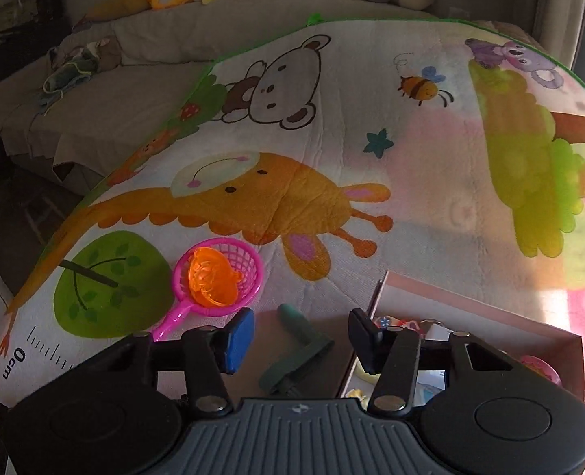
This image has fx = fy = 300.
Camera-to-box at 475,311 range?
Estimated at 7.7 in.
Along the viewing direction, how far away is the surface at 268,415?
Approximately 2.1 in.
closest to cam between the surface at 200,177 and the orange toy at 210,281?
It's the orange toy at 210,281.
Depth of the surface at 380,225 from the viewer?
The camera is 13.3 in from the surface at 380,225.
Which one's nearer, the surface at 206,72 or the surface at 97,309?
The surface at 97,309 is closest.
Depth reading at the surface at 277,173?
It's about 16.4 in away.
